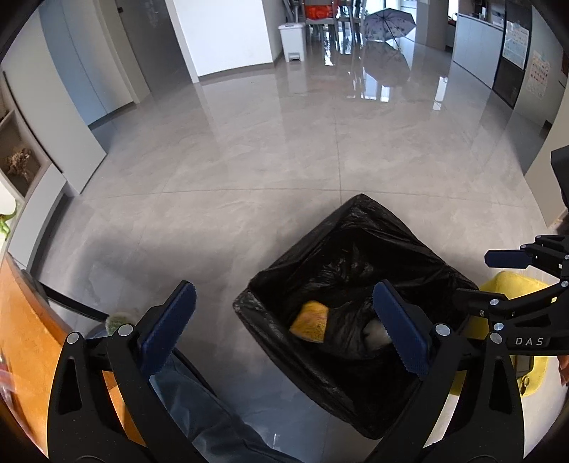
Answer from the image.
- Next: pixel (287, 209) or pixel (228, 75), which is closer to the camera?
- Pixel (287, 209)
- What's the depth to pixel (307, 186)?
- Roughly 71.5 centimeters
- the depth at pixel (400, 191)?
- Roughly 64.1 centimeters
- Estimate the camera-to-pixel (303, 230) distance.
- Roughly 62.8 centimeters
